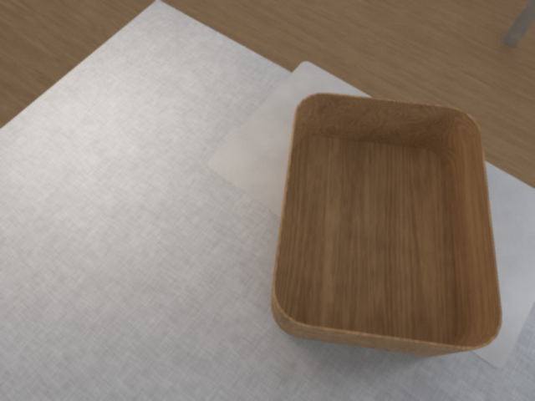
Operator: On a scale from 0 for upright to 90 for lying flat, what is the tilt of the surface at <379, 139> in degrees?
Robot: 1°.
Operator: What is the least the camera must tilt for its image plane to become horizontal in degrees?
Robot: 25°.
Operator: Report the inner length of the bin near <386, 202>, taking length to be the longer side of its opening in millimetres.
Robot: 370 mm.
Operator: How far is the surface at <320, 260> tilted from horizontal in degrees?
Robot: 0°.
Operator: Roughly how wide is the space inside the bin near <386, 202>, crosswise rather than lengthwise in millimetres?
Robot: 290 mm.
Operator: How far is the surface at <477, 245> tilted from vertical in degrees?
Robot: 0°.
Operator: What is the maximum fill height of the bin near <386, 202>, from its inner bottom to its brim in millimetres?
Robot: 124 mm.
